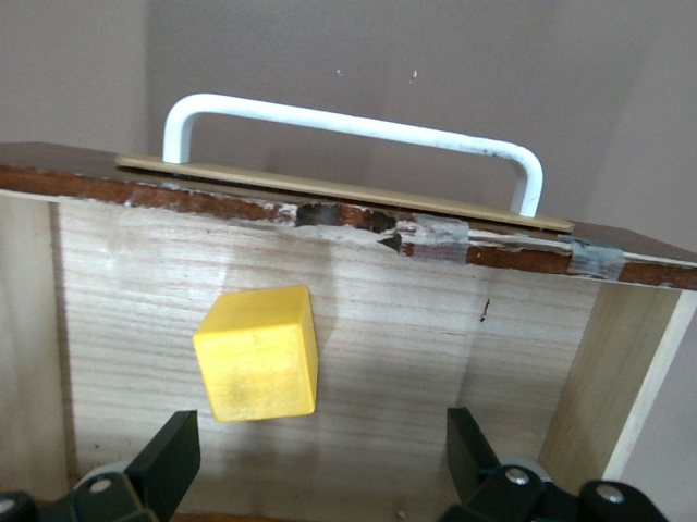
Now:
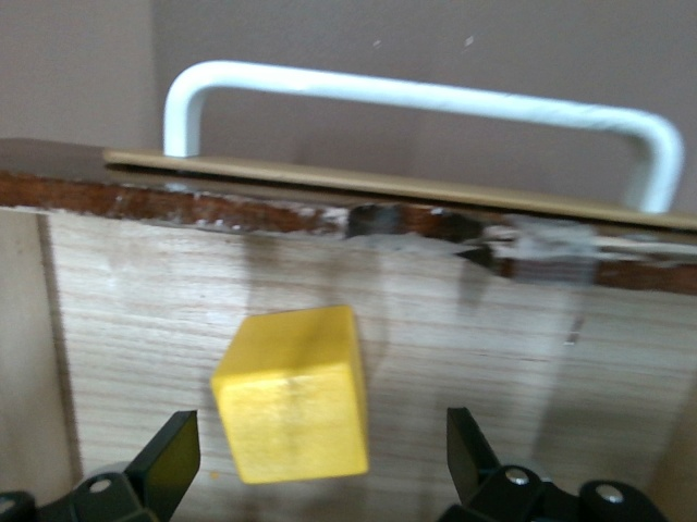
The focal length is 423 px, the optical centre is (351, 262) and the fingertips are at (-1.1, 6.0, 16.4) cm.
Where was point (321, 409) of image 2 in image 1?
[278, 360]
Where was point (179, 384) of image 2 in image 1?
[162, 351]
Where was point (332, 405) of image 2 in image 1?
[288, 356]
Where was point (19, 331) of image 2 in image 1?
[30, 301]
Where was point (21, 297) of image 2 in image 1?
[34, 272]
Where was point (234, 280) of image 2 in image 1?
[212, 263]
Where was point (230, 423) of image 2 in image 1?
[207, 371]
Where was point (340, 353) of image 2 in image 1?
[295, 317]
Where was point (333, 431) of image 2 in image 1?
[288, 378]
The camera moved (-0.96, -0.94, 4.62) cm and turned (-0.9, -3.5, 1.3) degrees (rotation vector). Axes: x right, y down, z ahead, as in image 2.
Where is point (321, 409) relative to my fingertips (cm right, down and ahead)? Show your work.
In image 1: (278, 360)
Lens distortion: small
Corrected for the turn = (278, 360) rotated by (0.9, 3.5, -1.3) degrees = (307, 354)
Parallax in y = 354 - 409 = -55 px
Pixels from centre = 354 - 262 = 92 px
Depth = (focal length · move down - pixels from centre · move ahead) / parallax = (423 · (-0.94) - 92 · 4.62) / (-55) = (-397.62 - 425.04) / (-55) = -822.66 / (-55) = 15.0 cm
Right of the camera = (x - centre x) · depth / focal length = (321 - 351) · 15.0 / 423 = -1.1 cm
Down from the camera = (y - centre y) · depth / focal length = (409 - 262) · 15.0 / 423 = 5.2 cm
Offset = (right, down, depth) - fingertips = (-1.1, 5.2, 15.0) - (-1.1, 6.0, 16.4) = (0.0, -0.8, -1.4) cm
Between the fingers? yes
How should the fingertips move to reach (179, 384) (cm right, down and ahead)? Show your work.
In image 1: (162, 351)
Lens distortion: small
Corrected for the turn = (162, 351) rotated by (0.9, 3.5, -1.3) degrees = (195, 346)
Parallax in y = 346 - 384 = -38 px
Pixels from centre = 346 - 262 = 84 px
Depth = (focal length · move down - pixels from centre · move ahead) / parallax = (423 · (-0.94) - 84 · 4.62) / (-38) = (-397.62 - 388.08) / (-38) = -785.7 / (-38) = 20.7 cm
Right of the camera = (x - centre x) · depth / focal length = (179 - 351) · 20.7 / 423 = -8.4 cm
Down from the camera = (y - centre y) · depth / focal length = (384 - 262) · 20.7 / 423 = 6.0 cm
Offset = (right, down, depth) - fingertips = (-8.4, 6.0, 20.7) - (-1.1, 6.0, 16.4) = (-7.3, 0.0, 4.3) cm
Between the fingers? no
